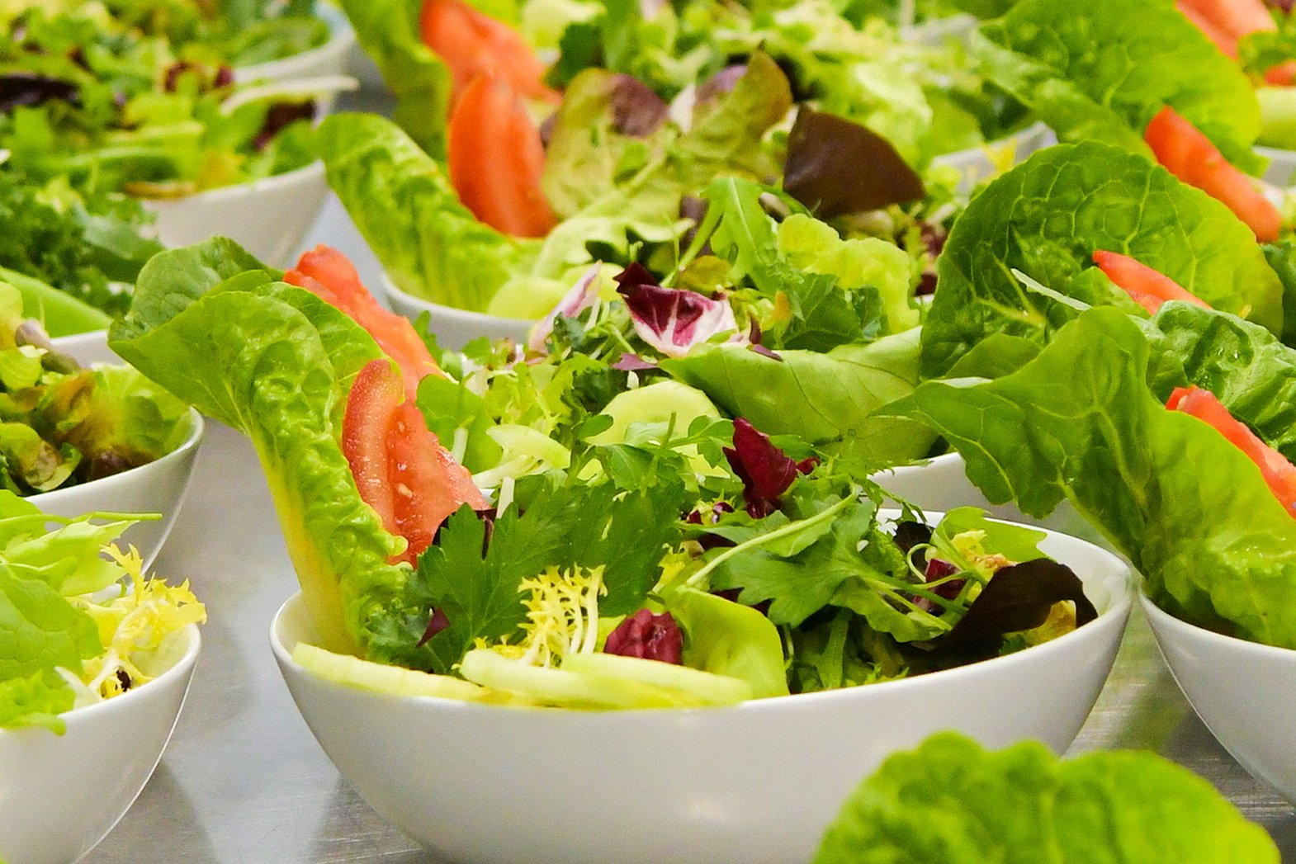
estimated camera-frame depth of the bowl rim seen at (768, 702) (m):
0.434
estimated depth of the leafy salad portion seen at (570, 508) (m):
0.471
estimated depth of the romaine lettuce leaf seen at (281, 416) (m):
0.504
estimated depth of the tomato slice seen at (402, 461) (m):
0.515
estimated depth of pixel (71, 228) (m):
0.772
